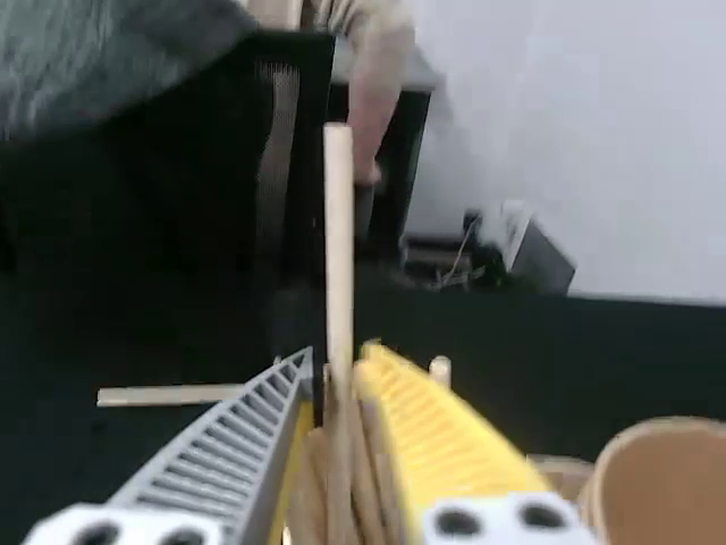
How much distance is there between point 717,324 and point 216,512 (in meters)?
0.584

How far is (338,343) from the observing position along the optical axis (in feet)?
0.434

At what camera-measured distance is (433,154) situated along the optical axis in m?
1.429

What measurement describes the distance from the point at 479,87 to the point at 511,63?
0.307ft

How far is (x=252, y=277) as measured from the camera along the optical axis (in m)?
0.493

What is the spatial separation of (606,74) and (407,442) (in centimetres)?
112.2

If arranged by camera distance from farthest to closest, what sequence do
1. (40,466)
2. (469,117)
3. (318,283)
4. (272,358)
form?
(469,117)
(318,283)
(272,358)
(40,466)

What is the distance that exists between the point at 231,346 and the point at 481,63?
3.765ft

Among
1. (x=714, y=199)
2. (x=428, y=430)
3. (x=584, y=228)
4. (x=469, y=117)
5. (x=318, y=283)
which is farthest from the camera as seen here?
(x=469, y=117)

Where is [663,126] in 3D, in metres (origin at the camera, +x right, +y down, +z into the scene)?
(0.532, -0.237, 0.883)

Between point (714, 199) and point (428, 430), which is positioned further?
point (714, 199)

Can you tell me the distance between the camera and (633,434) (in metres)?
0.143

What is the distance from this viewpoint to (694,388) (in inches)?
17.12

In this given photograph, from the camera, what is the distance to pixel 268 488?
88 mm

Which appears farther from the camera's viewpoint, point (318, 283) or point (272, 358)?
point (318, 283)

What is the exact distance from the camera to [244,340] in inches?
16.57

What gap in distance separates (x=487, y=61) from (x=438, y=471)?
1.379m

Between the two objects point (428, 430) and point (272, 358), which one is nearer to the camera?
point (428, 430)

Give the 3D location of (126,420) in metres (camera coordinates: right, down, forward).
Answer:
(-0.149, 0.103, 0.344)

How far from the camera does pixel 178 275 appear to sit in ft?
1.581

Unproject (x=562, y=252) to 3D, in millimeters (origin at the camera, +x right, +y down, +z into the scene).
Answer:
(475, -30, 1163)

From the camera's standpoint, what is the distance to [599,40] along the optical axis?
1.035 m

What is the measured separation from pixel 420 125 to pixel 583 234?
0.477m
